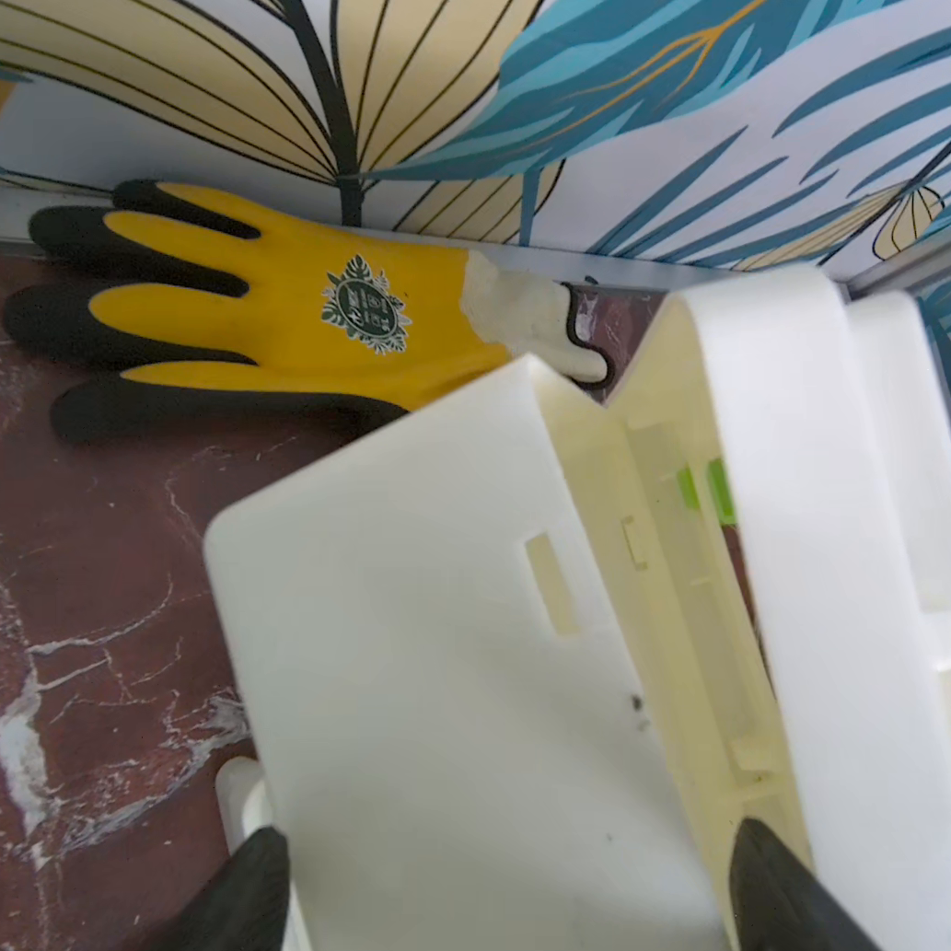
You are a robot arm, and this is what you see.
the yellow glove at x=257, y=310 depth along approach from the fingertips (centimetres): 18
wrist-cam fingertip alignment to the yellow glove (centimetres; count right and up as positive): (-10, +4)
